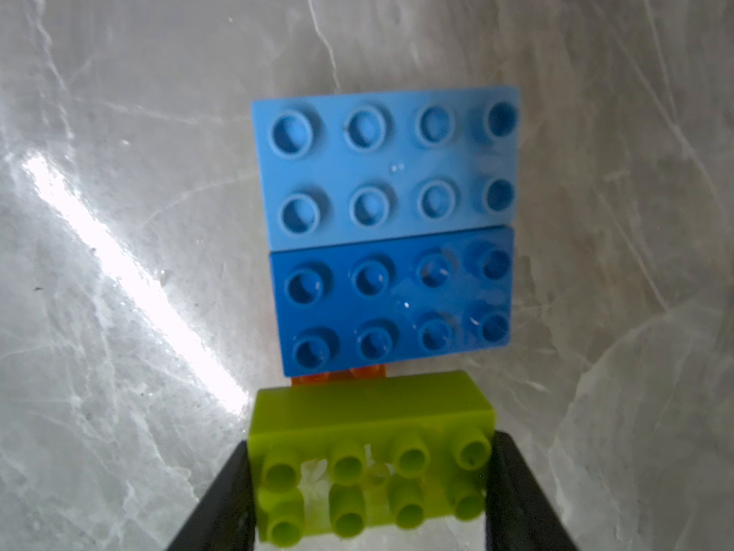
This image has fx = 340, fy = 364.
- Okay so which is closer to the fingers, the light blue brick near (386, 163) or the dark blue brick near (391, 299)?
= dark blue brick
- TCP to the lime brick near (370, 411), side/vertical/depth components in mm? Count right and down and forward as positive.
= 6, -19, 0
